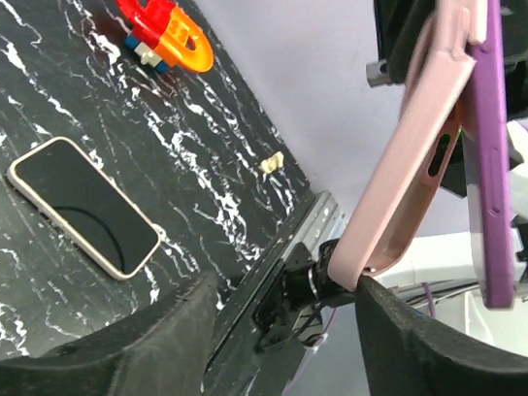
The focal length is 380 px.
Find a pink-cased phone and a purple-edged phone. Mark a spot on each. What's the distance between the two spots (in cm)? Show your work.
Pink-cased phone: at (364, 249), depth ≈ 13.0 cm
Purple-edged phone: at (486, 162), depth ≈ 10.6 cm
Offset across the image ≈ 3.9 cm
Depth offset = 13.0 - 10.6 = 2.4 cm
Straight-line distance = sqrt(offset across the image^2 + depth offset^2) = sqrt(3.9^2 + 2.4^2) = 4.6 cm
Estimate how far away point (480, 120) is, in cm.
10.5
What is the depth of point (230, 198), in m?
0.577
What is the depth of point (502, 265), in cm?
11.2
